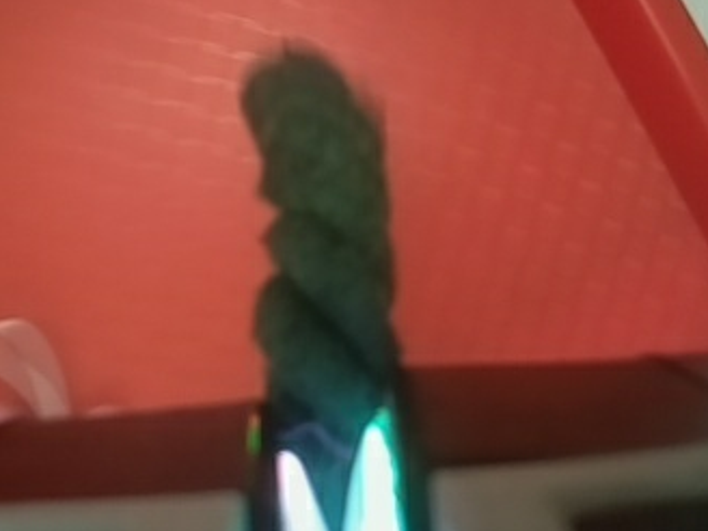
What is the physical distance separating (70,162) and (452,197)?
102mm

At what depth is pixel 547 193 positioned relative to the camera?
0.188m

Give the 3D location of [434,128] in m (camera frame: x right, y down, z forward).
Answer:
(0.021, -0.036, 0.186)

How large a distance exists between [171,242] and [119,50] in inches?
2.08

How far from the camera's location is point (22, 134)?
0.185 meters

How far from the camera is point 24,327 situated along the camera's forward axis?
0.189 metres

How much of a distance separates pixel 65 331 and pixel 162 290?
0.094ft

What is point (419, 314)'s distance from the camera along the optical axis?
0.625 ft

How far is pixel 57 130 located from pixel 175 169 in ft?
0.110

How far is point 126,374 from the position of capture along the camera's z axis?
0.625ft

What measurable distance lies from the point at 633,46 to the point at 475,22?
4.1 cm

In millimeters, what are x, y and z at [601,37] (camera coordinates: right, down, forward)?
(65, -59, 183)

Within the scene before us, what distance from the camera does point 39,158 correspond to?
0.607ft

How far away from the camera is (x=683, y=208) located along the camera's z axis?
18.9 centimetres

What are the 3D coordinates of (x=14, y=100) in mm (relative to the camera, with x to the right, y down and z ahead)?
(-91, -44, 184)

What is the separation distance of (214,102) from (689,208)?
0.129 meters

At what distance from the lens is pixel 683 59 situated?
17.2cm

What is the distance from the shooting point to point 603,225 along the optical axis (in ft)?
0.621
